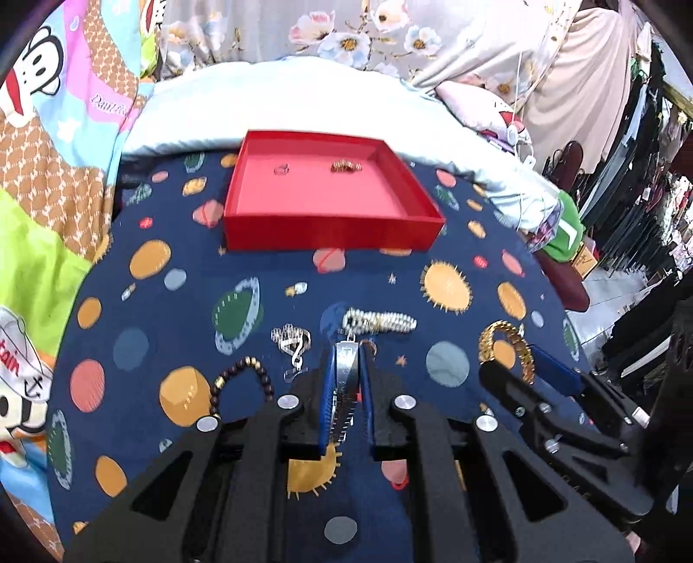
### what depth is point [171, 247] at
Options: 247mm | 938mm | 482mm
247mm

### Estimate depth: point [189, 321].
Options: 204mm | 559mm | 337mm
204mm

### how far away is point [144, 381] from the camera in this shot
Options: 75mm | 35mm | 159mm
159mm

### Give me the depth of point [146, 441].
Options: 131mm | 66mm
131mm

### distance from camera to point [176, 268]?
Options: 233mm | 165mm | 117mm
233mm

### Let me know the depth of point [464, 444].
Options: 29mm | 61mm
61mm

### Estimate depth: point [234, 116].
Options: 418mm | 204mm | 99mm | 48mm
418mm

